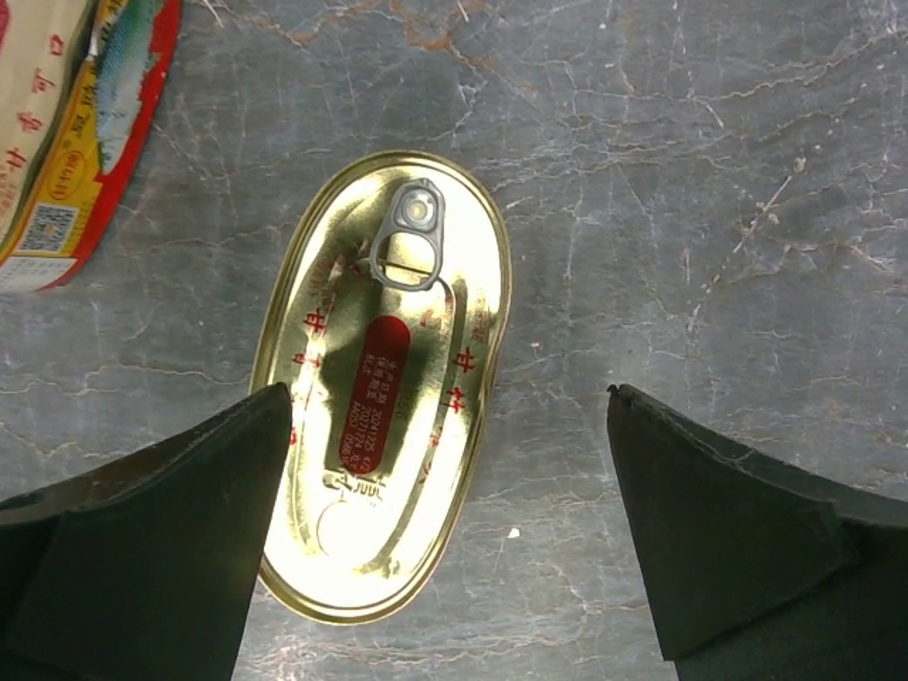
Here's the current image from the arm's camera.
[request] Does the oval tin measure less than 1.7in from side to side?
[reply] No.
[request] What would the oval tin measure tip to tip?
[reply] 5.8in.
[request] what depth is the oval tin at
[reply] 6.7in.
